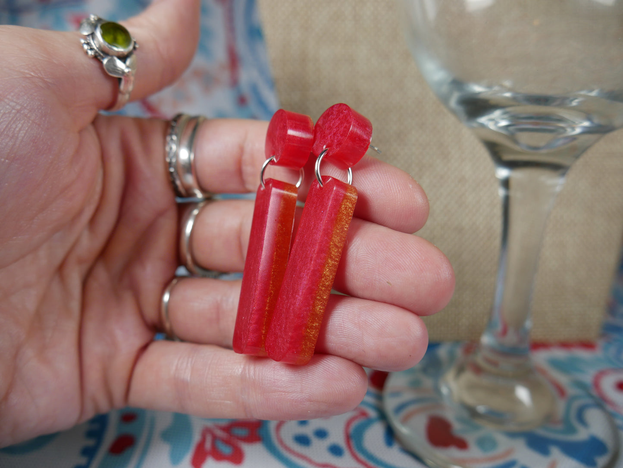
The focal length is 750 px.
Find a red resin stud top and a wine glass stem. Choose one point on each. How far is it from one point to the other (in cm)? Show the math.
Red resin stud top: at (342, 136), depth ≈ 17.4 cm
Wine glass stem: at (519, 260), depth ≈ 20.8 cm
Offset in the image plane ≈ 5.9 cm
Depth offset = 20.8 − 17.4 = 3.4 cm
Straight-line distance = √(offset in the image plane² + depth offset²) = √(5.9² + 3.4²) = 6.8 cm
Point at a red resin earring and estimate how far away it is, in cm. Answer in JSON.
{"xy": [318, 239], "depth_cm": 17.1}
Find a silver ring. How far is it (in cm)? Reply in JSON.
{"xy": [112, 53], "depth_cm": 19.3}
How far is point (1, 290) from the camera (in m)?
0.182
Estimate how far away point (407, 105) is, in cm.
25.5
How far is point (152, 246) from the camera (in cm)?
21.1
